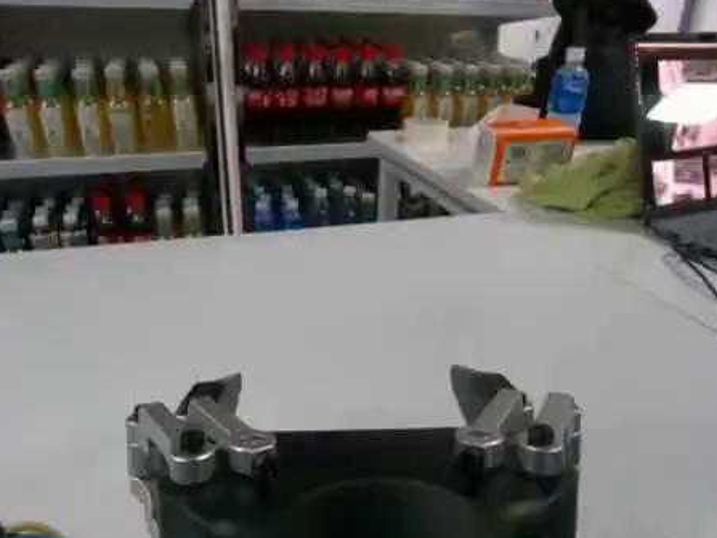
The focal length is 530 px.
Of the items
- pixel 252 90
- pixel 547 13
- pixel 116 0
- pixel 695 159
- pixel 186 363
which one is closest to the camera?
pixel 186 363

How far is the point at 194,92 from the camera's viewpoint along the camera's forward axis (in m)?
1.281

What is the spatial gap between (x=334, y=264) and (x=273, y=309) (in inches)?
4.48

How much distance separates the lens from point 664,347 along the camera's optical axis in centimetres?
45.1

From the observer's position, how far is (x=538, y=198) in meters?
0.781

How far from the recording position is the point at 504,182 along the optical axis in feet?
2.898

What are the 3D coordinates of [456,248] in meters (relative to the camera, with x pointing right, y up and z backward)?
(0.114, 0.024, -0.629)

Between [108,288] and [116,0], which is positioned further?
[116,0]

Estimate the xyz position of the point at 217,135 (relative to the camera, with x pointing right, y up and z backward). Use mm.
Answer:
(-320, 300, -1187)

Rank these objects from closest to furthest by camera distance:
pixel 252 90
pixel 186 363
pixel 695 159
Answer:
1. pixel 186 363
2. pixel 695 159
3. pixel 252 90

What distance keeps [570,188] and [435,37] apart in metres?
1.140

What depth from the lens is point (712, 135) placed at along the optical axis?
29.36 inches

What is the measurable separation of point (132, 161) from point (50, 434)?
1.042 meters

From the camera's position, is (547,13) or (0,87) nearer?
(0,87)

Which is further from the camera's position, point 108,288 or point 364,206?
point 364,206

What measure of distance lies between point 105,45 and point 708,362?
1570mm

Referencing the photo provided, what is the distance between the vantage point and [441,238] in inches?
25.77

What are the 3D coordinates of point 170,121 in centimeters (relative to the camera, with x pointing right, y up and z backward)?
(-45.4, 35.5, -126.0)

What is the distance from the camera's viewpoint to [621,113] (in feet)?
4.002

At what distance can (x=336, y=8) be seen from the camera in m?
1.288

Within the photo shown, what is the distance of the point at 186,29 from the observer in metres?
1.512

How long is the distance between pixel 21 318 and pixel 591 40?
127.8 centimetres

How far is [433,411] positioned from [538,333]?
148 millimetres
